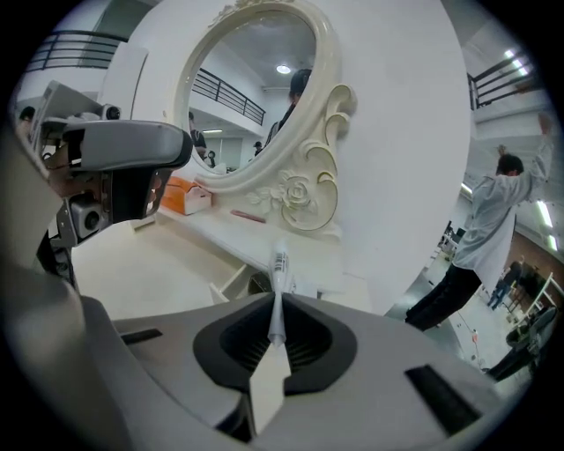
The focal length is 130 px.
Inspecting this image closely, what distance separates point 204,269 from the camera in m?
0.259

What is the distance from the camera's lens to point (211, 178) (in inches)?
12.59

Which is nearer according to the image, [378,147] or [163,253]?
[378,147]

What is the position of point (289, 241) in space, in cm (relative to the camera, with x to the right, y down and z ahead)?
(1.5, 3.8, 27.0)

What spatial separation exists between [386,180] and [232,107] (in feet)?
16.826

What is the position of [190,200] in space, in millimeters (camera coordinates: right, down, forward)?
(-223, -56, 284)

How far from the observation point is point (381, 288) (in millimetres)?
299

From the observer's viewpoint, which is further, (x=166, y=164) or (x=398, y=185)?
(x=398, y=185)

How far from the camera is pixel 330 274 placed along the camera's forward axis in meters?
0.202

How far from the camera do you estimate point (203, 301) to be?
19.4 cm

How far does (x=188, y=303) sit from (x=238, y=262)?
13.5 centimetres

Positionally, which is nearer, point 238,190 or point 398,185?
point 398,185

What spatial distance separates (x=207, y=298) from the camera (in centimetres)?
20.2

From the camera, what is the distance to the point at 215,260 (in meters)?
0.287

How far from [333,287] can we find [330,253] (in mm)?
84

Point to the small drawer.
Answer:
[226,283]

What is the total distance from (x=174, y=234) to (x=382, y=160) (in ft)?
1.837

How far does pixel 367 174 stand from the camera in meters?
0.225
